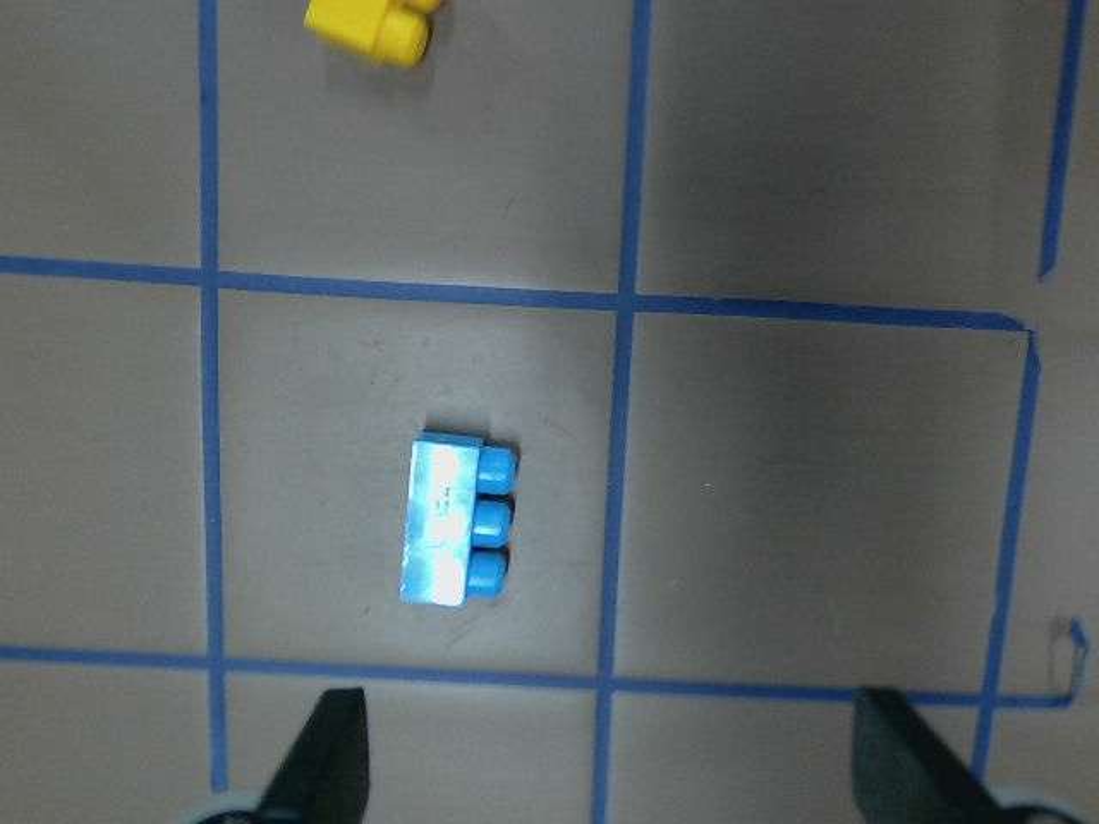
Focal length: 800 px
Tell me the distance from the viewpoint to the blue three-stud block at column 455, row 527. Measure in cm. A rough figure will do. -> 45 centimetres
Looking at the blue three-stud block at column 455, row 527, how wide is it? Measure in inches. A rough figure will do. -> 2 inches
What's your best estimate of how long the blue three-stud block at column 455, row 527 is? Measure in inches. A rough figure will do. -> 4 inches
